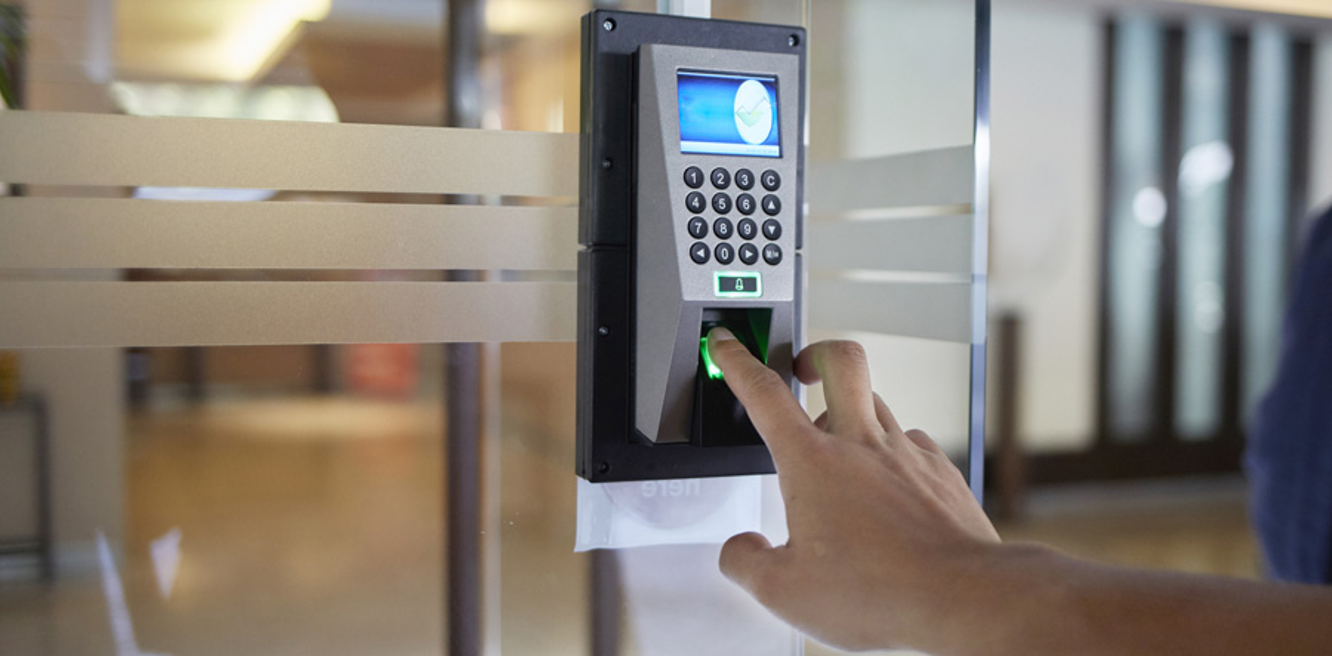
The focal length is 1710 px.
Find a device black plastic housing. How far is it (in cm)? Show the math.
Location: (613, 246)
Edges: (626, 477), (648, 15)
Size in the image = sqrt((648 - 626)^2 + (477 - 15)^2) = 463 px
Real size ≈ 21.1 cm
Distance from the camera = focal length * real size / size in the image = 1710 * 21.1 / 463 = 77.9 cm
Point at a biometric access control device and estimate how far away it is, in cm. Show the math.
Location: (684, 237)
Edges: (666, 477), (702, 19)
Size in the image = sqrt((702 - 666)^2 + (477 - 19)^2) = 459 px
Real size ≈ 20.8 cm
Distance from the camera = focal length * real size / size in the image = 1710 * 20.8 / 459 = 77.5 cm
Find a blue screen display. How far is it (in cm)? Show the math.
Location: (728, 114)
Edges: (680, 101), (776, 128)
Size in the image = sqrt((776 - 680)^2 + (128 - 101)^2) = 100 px
Real size ≈ 4.5 cm
Distance from the camera = focal length * real size / size in the image = 1710 * 4.5 / 100 = 77.0 cm
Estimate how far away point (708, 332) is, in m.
0.77
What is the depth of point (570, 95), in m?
0.79
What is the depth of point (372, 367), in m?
0.76
